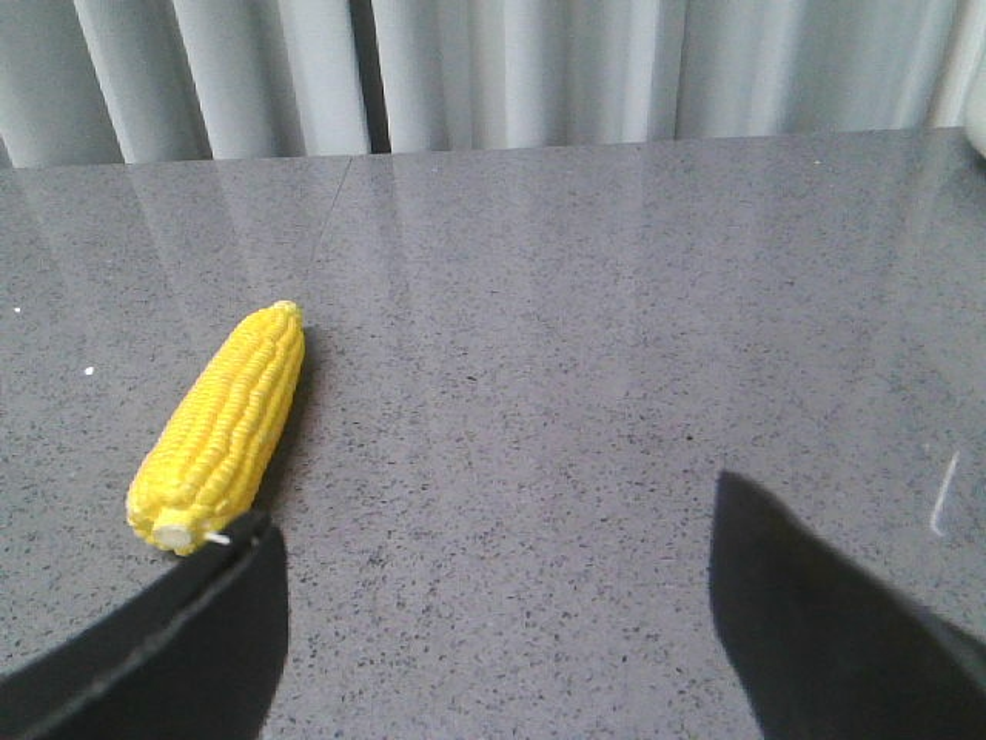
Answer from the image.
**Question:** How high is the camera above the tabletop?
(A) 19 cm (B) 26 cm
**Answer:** (B) 26 cm

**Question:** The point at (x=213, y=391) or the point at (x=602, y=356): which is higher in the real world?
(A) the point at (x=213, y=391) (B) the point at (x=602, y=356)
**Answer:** (A) the point at (x=213, y=391)

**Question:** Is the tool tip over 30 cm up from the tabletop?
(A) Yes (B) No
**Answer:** (B) No

